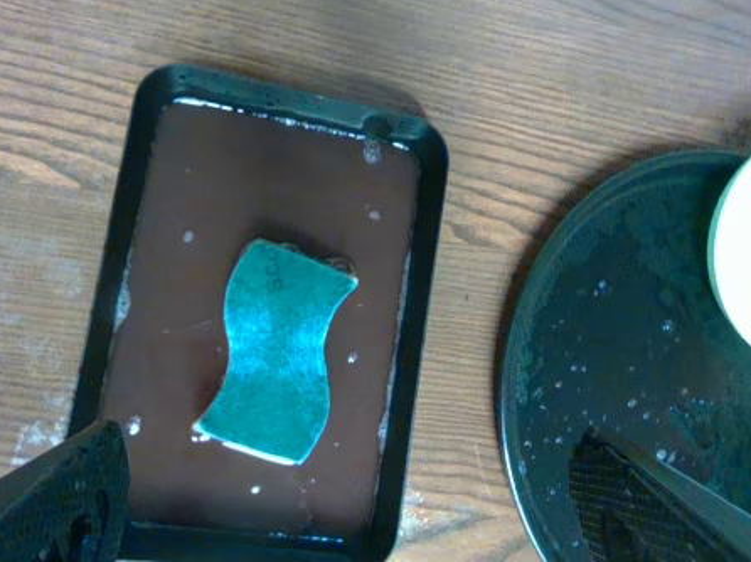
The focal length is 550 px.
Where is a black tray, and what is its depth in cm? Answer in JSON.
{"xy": [209, 88], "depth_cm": 33.9}
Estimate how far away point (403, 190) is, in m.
0.371
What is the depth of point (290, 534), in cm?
33.5
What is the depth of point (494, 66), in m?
0.398
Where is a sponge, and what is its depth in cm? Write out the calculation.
Pixel: (266, 416)
Edge pixels: (253, 455), (301, 252)
Apparent size = sqrt((301 - 253)^2 + (455 - 252)^2) = 209 px
Physical size: about 11.9 cm
Depth = focal length * physical size / apparent size = 550 * 11.9 / 209 = 31.3 cm
